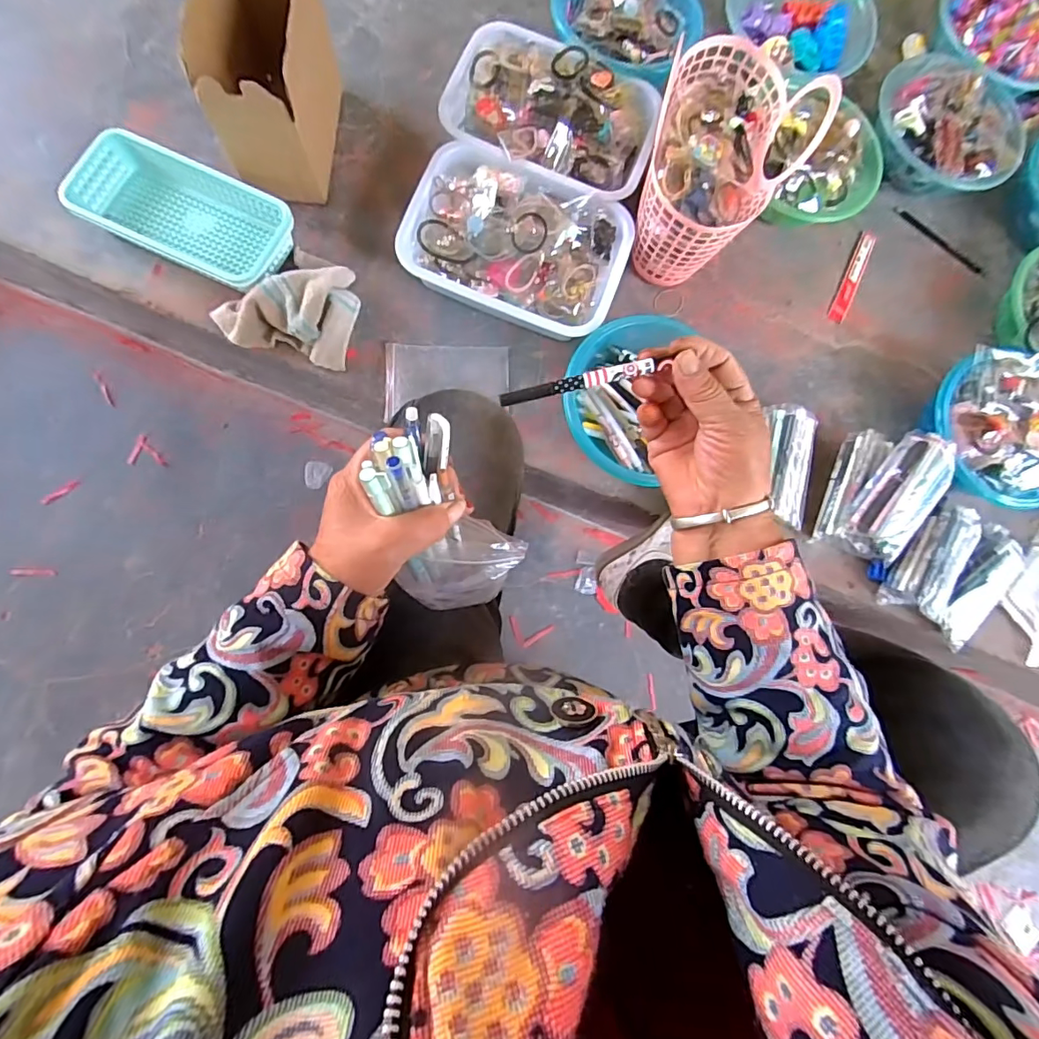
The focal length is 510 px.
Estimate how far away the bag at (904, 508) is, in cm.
68.5
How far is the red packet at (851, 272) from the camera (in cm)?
80.5
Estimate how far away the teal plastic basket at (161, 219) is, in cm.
67.0
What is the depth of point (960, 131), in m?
0.776
